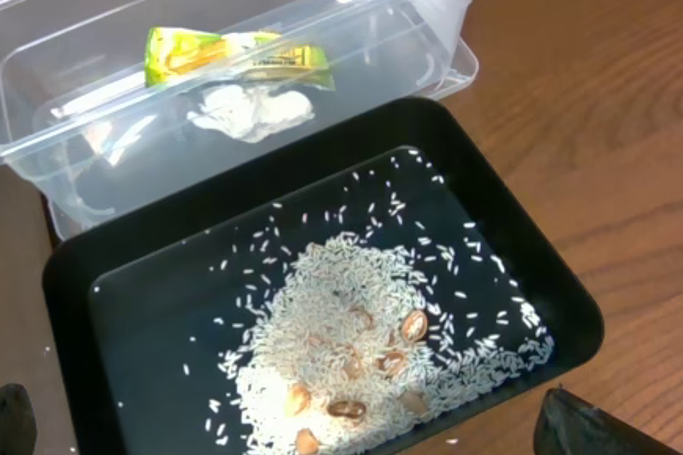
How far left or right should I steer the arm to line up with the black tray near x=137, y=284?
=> For the black tray: 3.6 inches to the left.
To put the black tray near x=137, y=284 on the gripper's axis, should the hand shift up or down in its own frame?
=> You'd move down.
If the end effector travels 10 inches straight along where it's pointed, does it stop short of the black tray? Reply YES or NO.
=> NO
